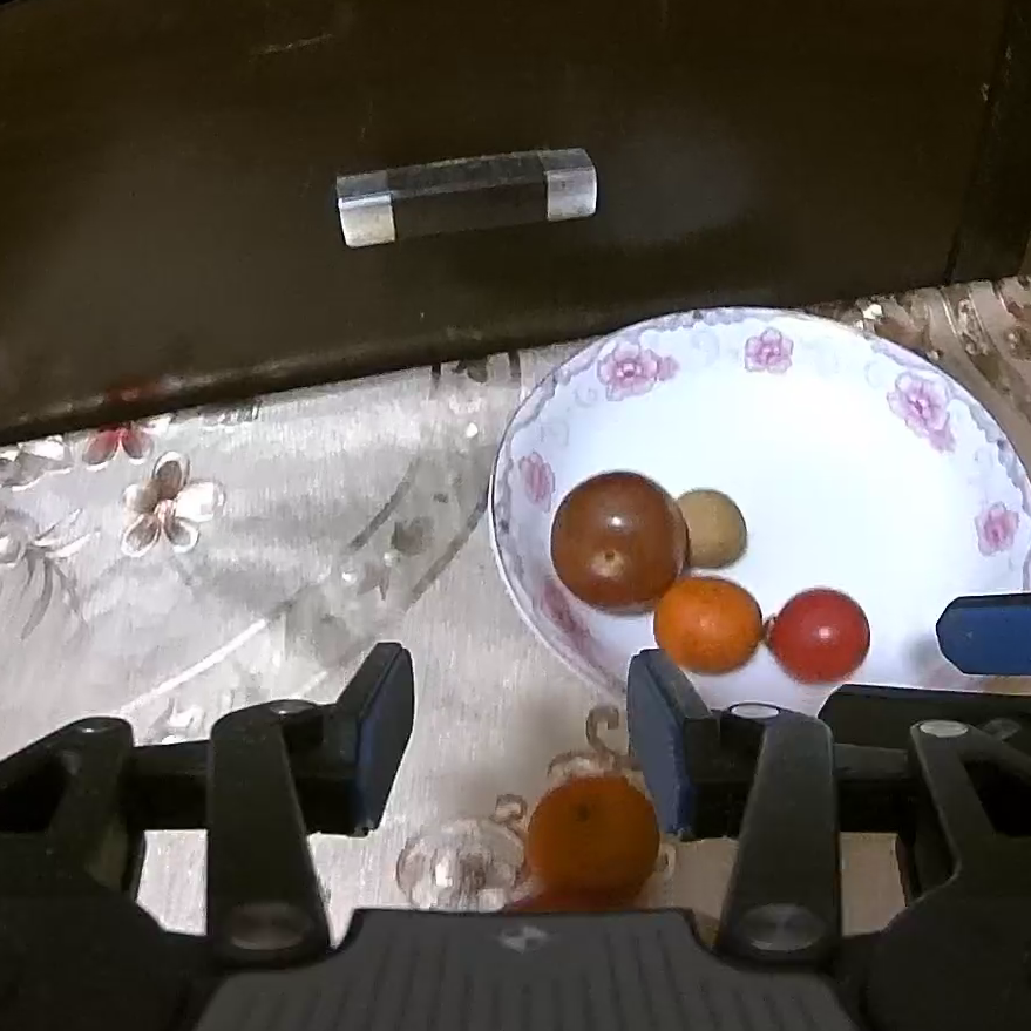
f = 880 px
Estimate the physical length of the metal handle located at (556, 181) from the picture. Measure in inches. 3.5 inches or so.
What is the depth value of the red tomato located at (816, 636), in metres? Estimated at 0.234 metres.
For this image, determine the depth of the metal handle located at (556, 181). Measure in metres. Its depth is about 0.290 metres.
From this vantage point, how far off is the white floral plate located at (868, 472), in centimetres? 30.2 centimetres.
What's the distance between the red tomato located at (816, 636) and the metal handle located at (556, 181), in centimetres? Straight line: 17.2 centimetres.
